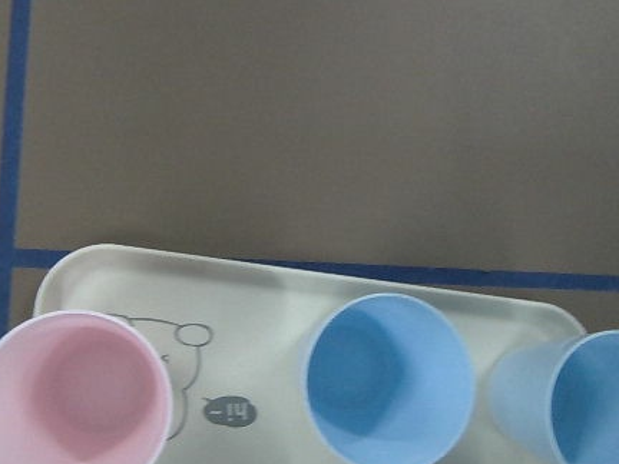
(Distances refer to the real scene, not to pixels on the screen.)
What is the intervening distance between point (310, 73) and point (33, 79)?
153 millimetres

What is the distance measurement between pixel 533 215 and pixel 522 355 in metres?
0.090

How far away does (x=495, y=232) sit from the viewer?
397 millimetres

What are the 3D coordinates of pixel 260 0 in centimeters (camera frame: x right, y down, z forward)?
(-2.9, -13.6, 39.0)

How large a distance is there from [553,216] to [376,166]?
114mm

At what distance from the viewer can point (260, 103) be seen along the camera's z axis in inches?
15.01

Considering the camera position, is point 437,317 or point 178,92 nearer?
point 437,317

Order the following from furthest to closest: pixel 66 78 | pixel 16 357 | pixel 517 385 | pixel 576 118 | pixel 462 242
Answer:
pixel 576 118 > pixel 462 242 > pixel 66 78 > pixel 517 385 > pixel 16 357

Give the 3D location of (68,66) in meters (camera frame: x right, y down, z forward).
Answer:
(-0.133, -0.091, 0.364)

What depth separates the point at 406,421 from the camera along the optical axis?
0.328 meters

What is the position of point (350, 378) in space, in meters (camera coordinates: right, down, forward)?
(0.022, 0.080, 0.364)

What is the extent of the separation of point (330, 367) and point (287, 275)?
5.6 cm

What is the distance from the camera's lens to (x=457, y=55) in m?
0.408

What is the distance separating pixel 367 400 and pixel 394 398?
0.018m

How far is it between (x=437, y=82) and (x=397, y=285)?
5.01 inches

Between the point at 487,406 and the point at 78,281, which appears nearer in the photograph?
the point at 78,281

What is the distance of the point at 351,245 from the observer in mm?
380

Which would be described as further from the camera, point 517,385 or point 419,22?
point 419,22

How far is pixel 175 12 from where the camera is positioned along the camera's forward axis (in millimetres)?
380

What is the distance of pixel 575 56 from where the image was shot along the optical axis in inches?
16.65

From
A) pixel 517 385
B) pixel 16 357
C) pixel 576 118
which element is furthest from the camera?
pixel 576 118

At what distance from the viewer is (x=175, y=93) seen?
37.3cm

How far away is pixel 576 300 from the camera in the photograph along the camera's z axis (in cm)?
40.0
